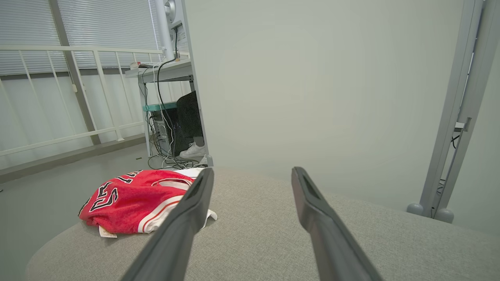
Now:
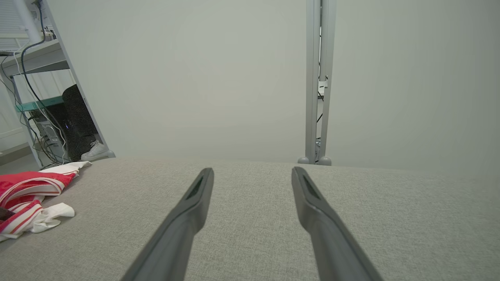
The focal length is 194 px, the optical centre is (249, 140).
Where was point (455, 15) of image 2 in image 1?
out of view
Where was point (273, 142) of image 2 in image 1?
[380, 180]
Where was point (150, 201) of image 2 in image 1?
[278, 225]
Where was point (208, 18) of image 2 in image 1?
[330, 47]
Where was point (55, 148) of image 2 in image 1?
[162, 143]
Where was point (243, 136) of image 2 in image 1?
[344, 166]
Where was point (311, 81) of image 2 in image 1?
[446, 120]
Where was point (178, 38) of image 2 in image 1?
[294, 64]
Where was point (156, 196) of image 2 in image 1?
[282, 221]
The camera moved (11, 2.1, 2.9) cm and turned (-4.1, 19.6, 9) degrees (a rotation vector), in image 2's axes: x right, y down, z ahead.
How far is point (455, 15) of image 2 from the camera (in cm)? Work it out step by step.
Match in image 1: out of view, so can't triangulate
Depth ≈ 39.3 cm
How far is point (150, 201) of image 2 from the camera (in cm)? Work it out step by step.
Match in image 1: (278, 225)
Lens distortion: small
Corrected for the turn = (278, 225) rotated by (4.1, -19.6, -9) degrees = (223, 208)
Parallax in x = 223 − 150 = 73 px
Pixels from centre = 223 − 249 = -26 px
Depth = (focal length × move right − pixels from centre × move ahead) / parallax = (194 × 11 − (-26) × 2.9) / 73 = (2134 − (-75.4)) / 73 = 2209.4 / 73 = 30.3 cm
